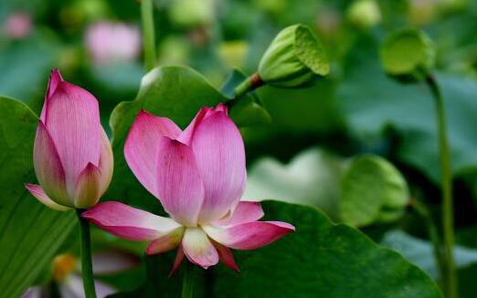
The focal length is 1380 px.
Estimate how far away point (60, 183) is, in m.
1.13
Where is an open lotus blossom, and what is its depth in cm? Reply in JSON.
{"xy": [190, 190], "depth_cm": 111.5}
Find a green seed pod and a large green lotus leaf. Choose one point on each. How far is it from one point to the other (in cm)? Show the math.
Green seed pod: pixel (293, 58), depth ≈ 127.1 cm
Large green lotus leaf: pixel (163, 103), depth ≈ 131.3 cm
Gap in the image plane ≈ 12.9 cm
Depth gap = 131.3 - 127.1 = 4.2 cm
Straight-line distance = sqrt(gap in the image plane^2 + depth gap^2) = sqrt(12.9^2 + 4.2^2) = 13.6 cm
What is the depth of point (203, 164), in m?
1.11
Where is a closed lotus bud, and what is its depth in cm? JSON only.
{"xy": [69, 148], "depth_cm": 112.5}
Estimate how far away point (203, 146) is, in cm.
111.1
